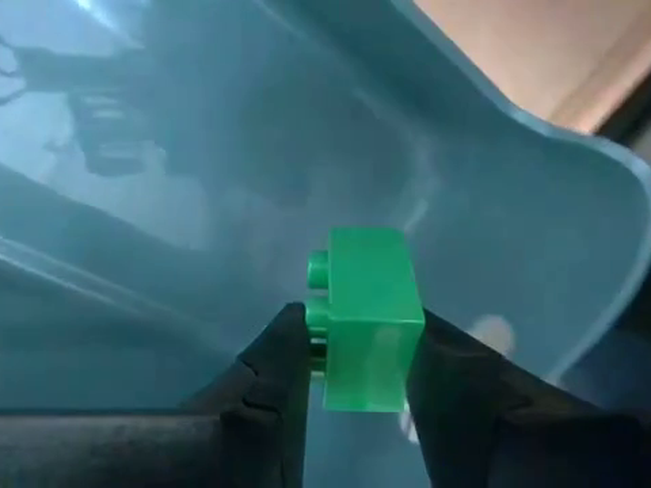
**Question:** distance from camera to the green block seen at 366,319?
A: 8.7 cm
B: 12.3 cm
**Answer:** A

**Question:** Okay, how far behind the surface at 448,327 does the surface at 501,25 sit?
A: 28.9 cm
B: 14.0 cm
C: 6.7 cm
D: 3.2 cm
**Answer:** C

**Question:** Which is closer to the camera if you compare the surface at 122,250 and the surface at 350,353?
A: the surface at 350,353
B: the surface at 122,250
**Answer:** A

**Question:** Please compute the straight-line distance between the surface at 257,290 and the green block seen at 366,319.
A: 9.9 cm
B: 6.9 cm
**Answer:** A

